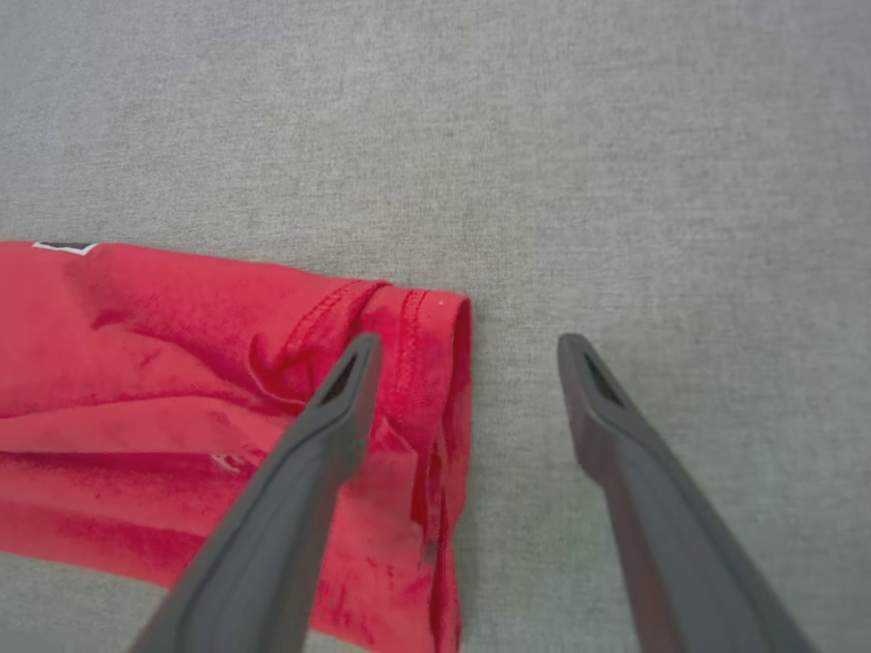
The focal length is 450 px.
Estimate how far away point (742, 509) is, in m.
0.129
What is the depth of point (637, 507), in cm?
7.0
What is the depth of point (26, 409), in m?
0.164
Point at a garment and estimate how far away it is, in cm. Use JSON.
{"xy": [108, 368], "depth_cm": 15.9}
